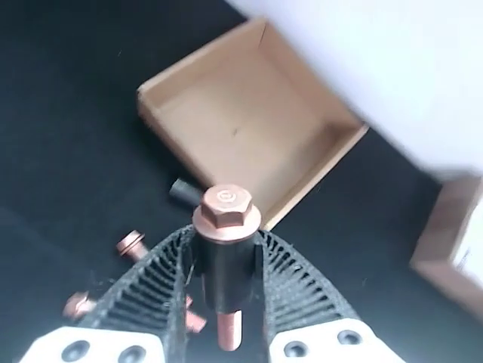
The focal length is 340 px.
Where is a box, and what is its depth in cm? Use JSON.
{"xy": [240, 109], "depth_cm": 35.0}
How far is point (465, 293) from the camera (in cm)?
35.9
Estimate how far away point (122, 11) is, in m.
0.35
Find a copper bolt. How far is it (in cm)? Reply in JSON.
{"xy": [79, 304], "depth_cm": 26.4}
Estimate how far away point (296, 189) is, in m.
0.33
